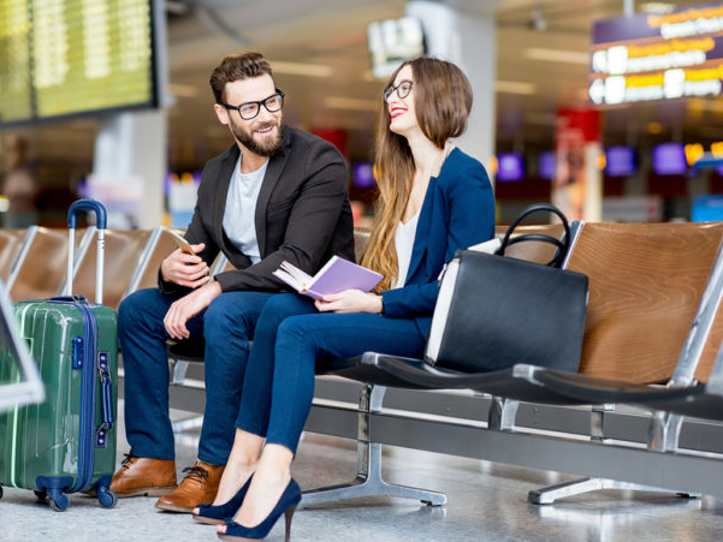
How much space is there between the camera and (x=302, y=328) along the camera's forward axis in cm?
246

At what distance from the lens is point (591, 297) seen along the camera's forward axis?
2.75 metres

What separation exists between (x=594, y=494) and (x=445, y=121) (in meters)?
1.30

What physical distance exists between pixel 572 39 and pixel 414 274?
8.41 metres

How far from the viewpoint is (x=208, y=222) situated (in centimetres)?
312

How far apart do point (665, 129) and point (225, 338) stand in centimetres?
1669

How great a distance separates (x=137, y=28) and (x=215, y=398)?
5.30 metres

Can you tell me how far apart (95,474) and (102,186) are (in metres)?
6.19

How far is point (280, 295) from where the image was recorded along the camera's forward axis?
262 cm

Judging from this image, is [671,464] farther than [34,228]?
No

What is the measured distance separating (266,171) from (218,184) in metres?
0.19

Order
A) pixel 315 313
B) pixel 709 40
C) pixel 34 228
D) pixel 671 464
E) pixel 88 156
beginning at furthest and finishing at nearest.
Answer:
pixel 88 156, pixel 709 40, pixel 34 228, pixel 315 313, pixel 671 464

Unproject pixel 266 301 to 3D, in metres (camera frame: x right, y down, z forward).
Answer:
(-0.24, 0.08, 2.74)

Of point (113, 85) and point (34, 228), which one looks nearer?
point (34, 228)

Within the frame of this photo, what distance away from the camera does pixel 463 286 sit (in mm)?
2378

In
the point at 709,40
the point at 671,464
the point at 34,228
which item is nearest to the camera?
the point at 671,464

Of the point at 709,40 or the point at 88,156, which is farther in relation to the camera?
the point at 88,156

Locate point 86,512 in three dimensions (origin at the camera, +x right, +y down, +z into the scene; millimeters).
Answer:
(-698, 613, 2738)

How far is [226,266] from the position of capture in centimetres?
407

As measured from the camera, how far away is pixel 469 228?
259 centimetres

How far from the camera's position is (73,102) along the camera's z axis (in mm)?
7990

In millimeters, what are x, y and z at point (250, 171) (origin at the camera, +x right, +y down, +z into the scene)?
(-309, -279, 3027)

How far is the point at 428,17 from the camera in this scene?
7.56 metres
